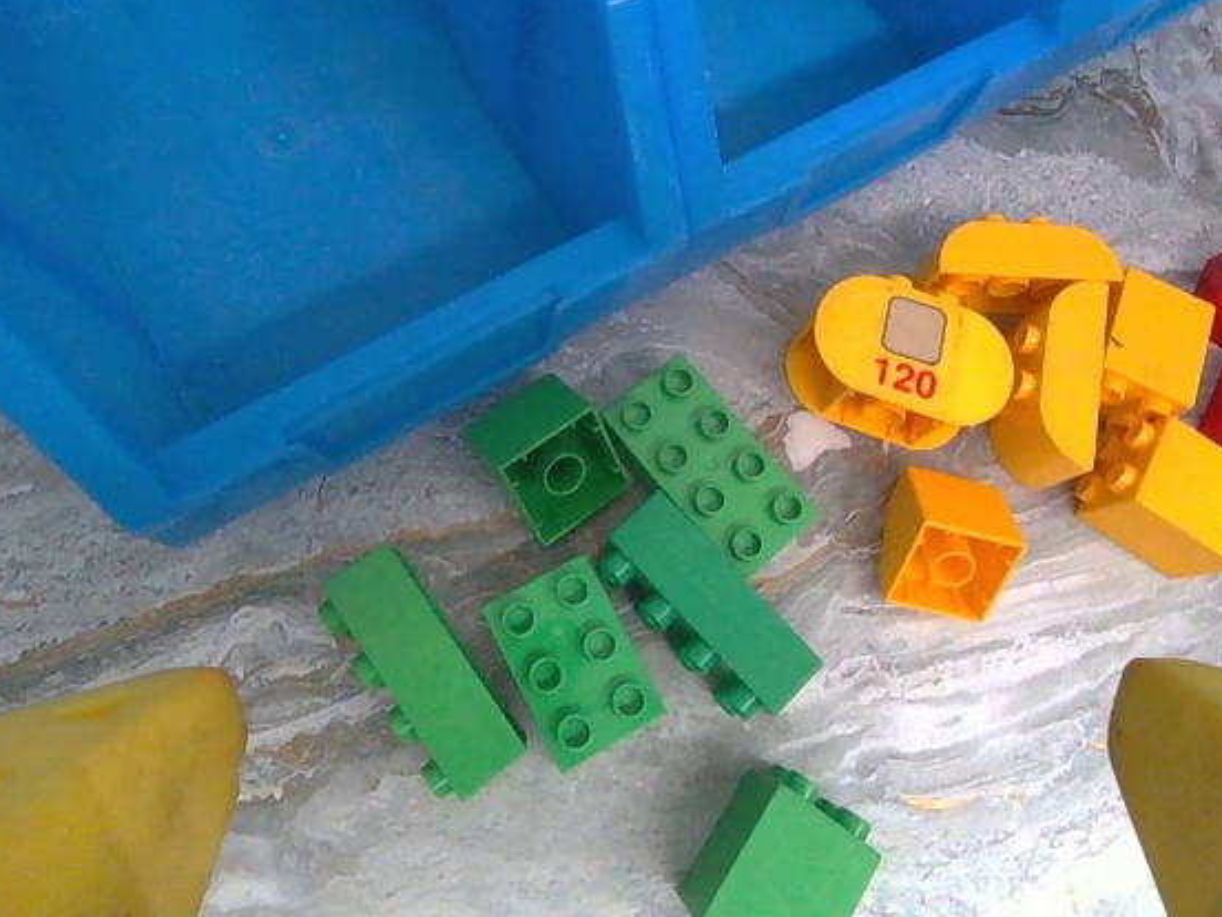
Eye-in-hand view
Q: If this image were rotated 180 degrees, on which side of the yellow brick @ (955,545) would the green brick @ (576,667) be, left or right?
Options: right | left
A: right
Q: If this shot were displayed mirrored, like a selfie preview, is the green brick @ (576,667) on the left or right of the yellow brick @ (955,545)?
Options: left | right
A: right
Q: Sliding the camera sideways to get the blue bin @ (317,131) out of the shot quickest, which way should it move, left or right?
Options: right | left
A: right
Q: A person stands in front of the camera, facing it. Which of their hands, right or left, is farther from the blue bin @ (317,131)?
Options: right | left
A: left
